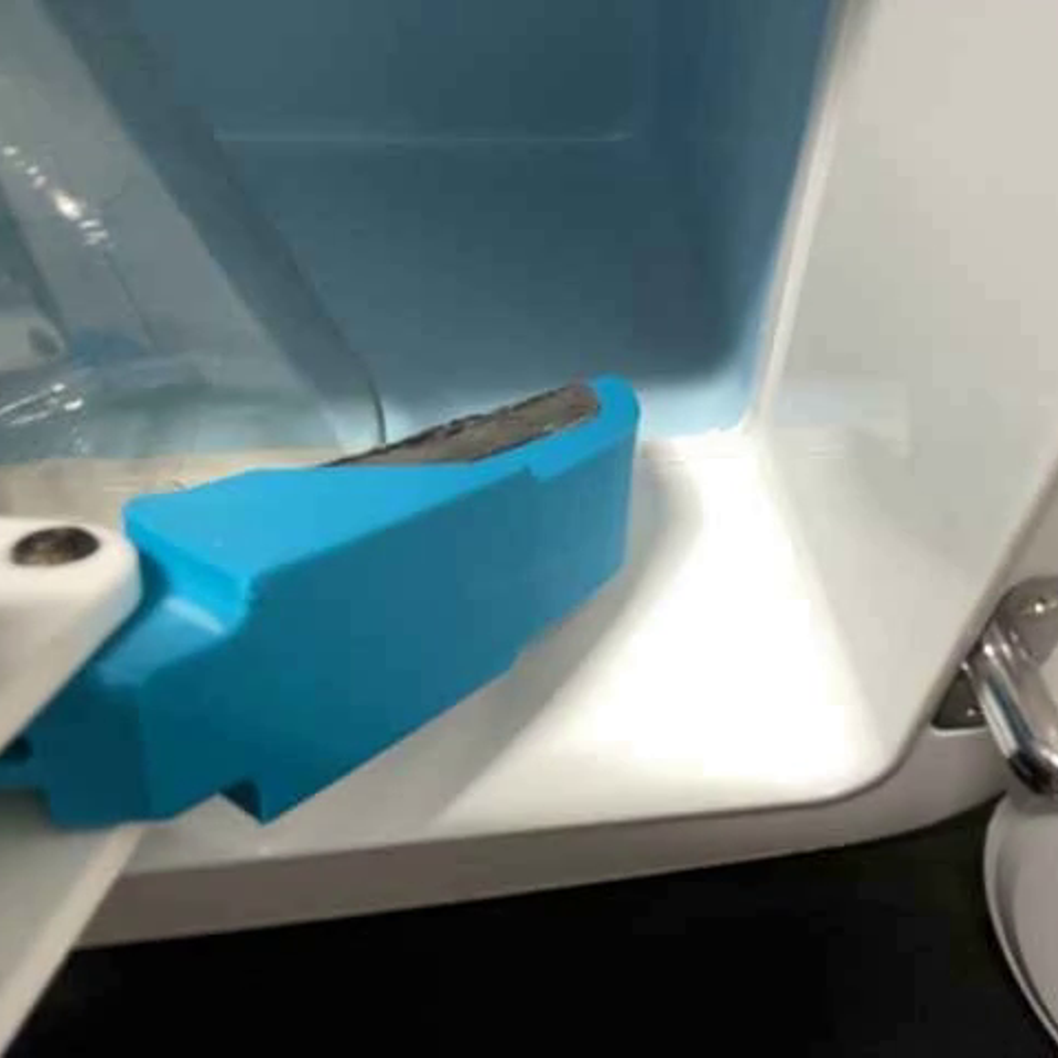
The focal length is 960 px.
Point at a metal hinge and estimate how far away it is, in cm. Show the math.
Position in the image: (1001, 695)
Edges: (1006, 594), (1036, 792)
Size in the image = sqrt((1036 - 1006)^2 + (792 - 594)^2) = 200 px
Physical size: about 2.5 cm
Distance = focal length * physical size / size in the image = 960 * 2.5 / 200 = 12.0 cm
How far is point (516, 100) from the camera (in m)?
0.267
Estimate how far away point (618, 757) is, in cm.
15.2
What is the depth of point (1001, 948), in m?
0.163
